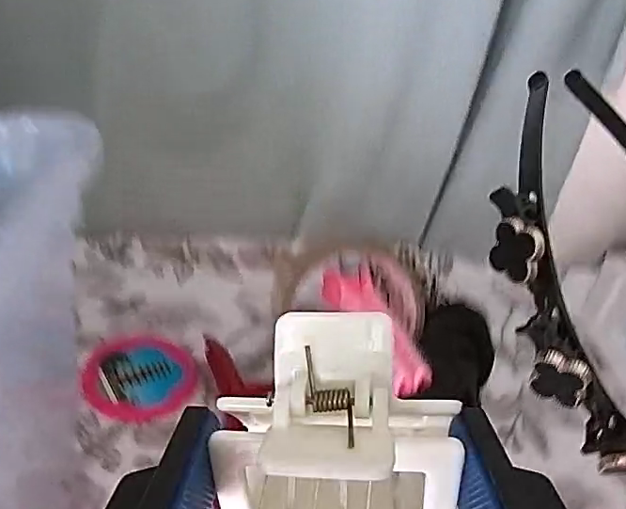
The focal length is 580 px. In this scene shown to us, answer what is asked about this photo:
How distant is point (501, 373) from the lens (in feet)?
1.228

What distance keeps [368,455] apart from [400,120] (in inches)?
12.83

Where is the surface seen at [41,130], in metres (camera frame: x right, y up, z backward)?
(-0.118, 0.055, -0.229)

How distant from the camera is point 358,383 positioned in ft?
0.374

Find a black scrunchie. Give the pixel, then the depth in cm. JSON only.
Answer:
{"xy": [460, 344], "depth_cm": 31.2}

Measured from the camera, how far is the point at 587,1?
0.352 metres

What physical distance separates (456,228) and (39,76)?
34.7 centimetres

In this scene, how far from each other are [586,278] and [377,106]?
22.9 cm

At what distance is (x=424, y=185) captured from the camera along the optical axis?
1.426 ft

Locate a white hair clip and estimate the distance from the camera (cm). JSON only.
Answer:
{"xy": [336, 455], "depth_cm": 9.9}

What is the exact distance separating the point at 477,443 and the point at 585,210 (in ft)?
1.507

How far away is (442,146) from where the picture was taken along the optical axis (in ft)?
1.351

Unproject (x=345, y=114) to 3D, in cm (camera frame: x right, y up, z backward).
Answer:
(2.2, 9.5, -38.5)

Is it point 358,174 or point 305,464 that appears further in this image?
point 358,174

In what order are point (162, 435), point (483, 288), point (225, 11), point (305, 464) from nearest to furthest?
point (305, 464) < point (162, 435) < point (225, 11) < point (483, 288)

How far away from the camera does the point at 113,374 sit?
0.323 m

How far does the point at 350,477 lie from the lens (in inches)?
3.81

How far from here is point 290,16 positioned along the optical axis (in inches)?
14.63

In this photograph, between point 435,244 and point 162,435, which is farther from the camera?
point 435,244

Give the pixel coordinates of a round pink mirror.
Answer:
(135,379)
